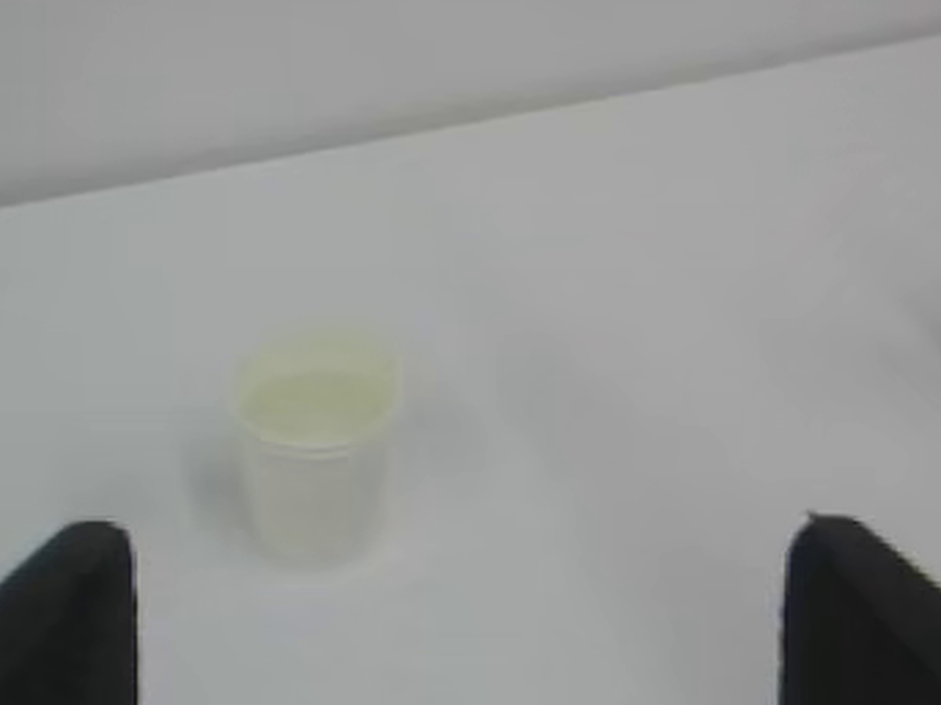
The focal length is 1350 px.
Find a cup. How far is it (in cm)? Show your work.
Pixel: (316, 393)
Edges: (316, 330), (316, 563)
Size in pixels = 563 - 330 = 233 px
True size ~ 9.7 cm
Depth = focal length * true size / size in pixels = 1350 * 9.7 / 233 = 56.2 cm
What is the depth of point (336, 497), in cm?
54.5
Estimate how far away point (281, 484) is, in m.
0.539
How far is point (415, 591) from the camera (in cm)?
55.9
